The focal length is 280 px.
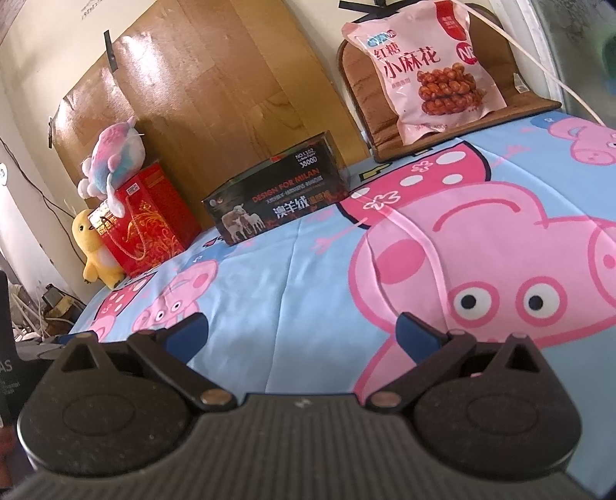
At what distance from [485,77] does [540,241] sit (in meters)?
0.378

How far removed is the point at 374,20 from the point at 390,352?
480mm

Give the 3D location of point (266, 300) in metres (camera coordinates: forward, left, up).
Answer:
(0.256, 0.031, -0.050)

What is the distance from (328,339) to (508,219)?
0.162m

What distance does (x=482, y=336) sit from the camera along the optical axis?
12.6 cm

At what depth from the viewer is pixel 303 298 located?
23.2cm

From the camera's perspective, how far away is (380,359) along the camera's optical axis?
5.95 inches

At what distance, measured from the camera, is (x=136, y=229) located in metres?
0.557

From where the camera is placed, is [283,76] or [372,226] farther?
[283,76]

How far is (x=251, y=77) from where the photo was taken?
476 mm

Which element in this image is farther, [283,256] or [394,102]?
[394,102]

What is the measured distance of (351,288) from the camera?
0.699ft

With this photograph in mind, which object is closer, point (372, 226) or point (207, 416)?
point (207, 416)

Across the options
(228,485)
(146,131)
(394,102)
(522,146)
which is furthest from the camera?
(146,131)

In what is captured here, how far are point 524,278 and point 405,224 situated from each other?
0.124m

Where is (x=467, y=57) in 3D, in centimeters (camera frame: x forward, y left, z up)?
(32.5, -26.7, 30.0)

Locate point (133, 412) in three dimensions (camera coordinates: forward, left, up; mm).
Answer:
(45, 34, -35)

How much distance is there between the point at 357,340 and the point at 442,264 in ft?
0.259

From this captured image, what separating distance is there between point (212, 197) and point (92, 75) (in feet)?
1.761

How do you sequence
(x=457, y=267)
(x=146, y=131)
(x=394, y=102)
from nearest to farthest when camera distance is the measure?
1. (x=457, y=267)
2. (x=394, y=102)
3. (x=146, y=131)

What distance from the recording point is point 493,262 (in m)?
0.157

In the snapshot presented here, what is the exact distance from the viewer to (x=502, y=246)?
0.162 metres

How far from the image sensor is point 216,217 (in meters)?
0.412
